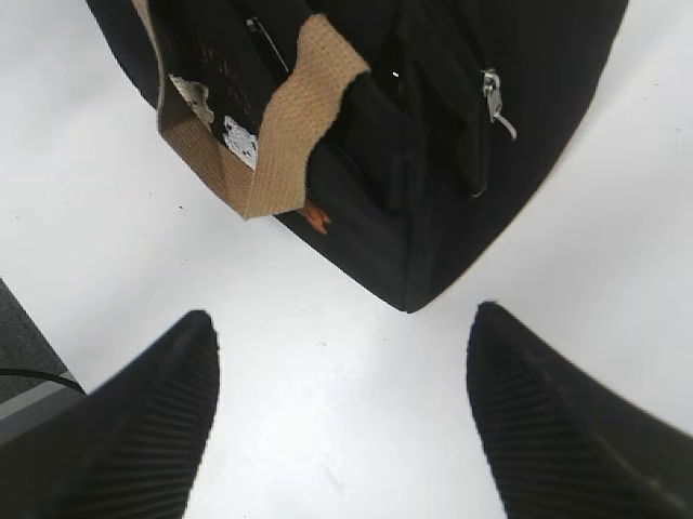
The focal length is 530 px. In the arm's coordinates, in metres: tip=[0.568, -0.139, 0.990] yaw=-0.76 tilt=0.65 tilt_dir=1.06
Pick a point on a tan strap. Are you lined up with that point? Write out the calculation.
Tan strap: pixel (301, 110)
Going straight down, the gripper lands at: (402, 346)
Error right in the image ≈ -0.028 m
Error up in the image ≈ 0.093 m
Image right, in the arm's axes = (cos(yaw), sin(yaw)) = (cos(-0.76), sin(-0.76)) = (0.725, -0.689)
Image up, in the arm's axes = (-sin(yaw), cos(yaw)) = (0.689, 0.725)
Move = error right × image right + error up × image up = -0.028 × (0.725, -0.689) + 0.093 × (0.689, 0.725) = (0.044, 0.087) m
Goal = tip + move = (0.568, -0.139) + (0.044, 0.087) = (0.612, -0.052) m
Length of the move = √(0.044² + 0.087²) = 0.097 m
Lined up (within 0.02 m)? 0.097 ≥ 0.02, so no
